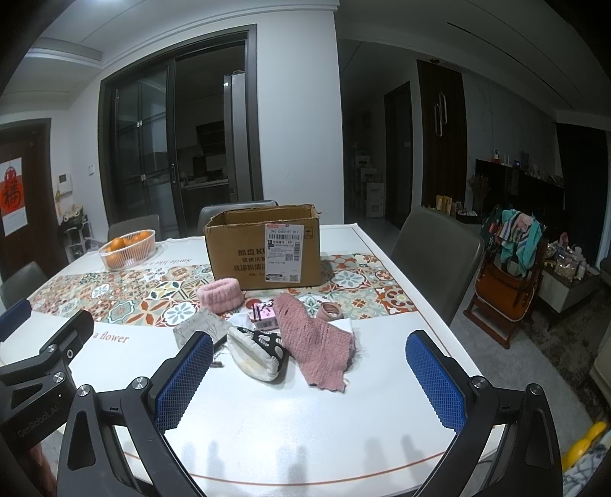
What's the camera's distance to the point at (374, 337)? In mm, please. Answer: 349
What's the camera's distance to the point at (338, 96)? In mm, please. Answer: 1340
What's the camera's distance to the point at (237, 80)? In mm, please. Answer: 1388
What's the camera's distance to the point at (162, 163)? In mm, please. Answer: 1545
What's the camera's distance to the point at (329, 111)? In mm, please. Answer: 1389
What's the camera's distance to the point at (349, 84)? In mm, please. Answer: 3027
